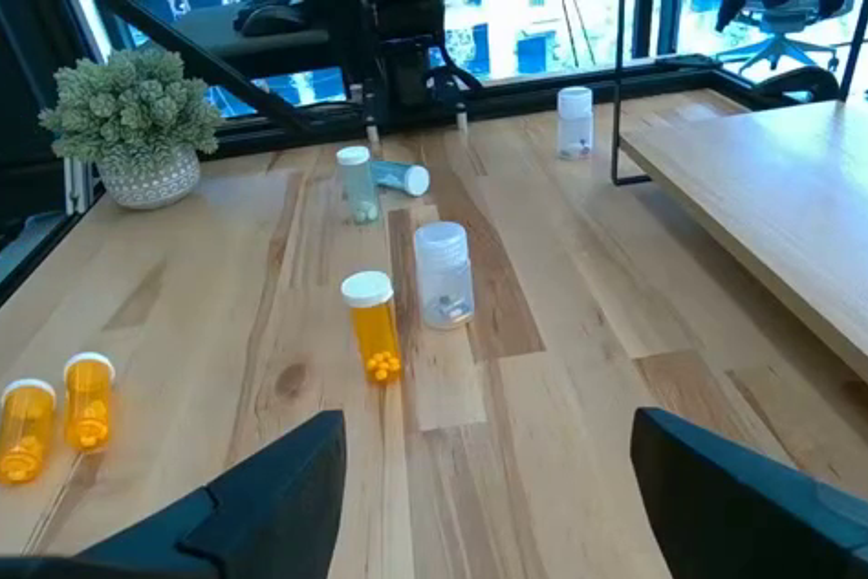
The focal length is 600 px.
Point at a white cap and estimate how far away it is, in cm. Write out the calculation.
Pixel: (367, 290)
Edge pixels: (341, 289), (392, 289)
Apparent size = 392 - 341 = 51 px
Actual size ≈ 2.7 cm
Distance = focal length · actual size / apparent size = 600 · 2.7 / 51 = 31.8 cm
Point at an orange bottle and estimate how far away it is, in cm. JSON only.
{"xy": [30, 394], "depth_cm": 33.6}
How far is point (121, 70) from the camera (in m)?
0.532
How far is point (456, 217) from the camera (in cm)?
51.1
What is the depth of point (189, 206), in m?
0.600
